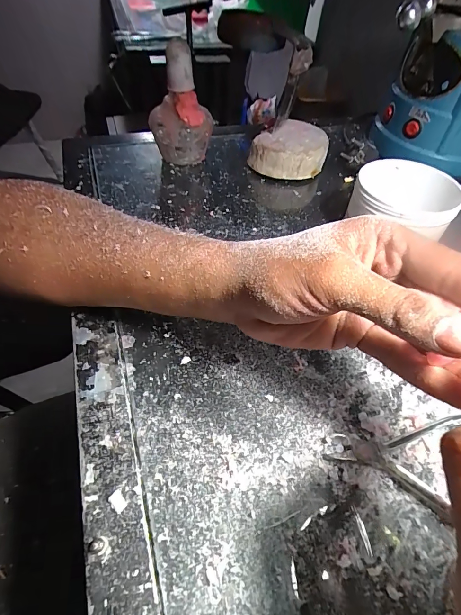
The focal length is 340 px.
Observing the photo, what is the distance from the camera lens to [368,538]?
7.34 inches

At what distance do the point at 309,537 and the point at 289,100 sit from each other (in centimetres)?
41.0

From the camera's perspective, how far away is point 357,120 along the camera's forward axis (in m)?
0.529

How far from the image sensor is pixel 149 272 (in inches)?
8.32

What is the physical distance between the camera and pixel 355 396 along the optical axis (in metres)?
0.238

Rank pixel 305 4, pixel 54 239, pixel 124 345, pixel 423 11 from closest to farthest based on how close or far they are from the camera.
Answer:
1. pixel 54 239
2. pixel 124 345
3. pixel 423 11
4. pixel 305 4

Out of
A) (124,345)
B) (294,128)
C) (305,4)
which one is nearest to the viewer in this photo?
(124,345)

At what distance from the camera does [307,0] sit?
725mm

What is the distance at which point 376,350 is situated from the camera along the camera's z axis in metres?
0.185

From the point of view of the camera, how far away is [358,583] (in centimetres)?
17.4

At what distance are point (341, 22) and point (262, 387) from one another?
36.53 inches

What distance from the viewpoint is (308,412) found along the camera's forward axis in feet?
0.753

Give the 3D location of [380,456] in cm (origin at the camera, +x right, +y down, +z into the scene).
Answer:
(9.0, 8.9, 20.5)

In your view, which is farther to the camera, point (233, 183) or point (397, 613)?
point (233, 183)

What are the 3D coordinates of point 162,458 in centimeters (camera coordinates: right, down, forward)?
(-4.1, 9.0, 20.6)

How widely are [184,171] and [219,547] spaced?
0.388m

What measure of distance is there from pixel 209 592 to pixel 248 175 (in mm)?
390

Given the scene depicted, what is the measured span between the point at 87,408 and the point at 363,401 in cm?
18.5

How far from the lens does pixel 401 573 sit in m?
0.177

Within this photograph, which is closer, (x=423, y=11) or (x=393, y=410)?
(x=393, y=410)

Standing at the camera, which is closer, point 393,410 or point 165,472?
point 165,472

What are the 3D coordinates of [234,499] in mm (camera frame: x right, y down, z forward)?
(2, 108, 194)
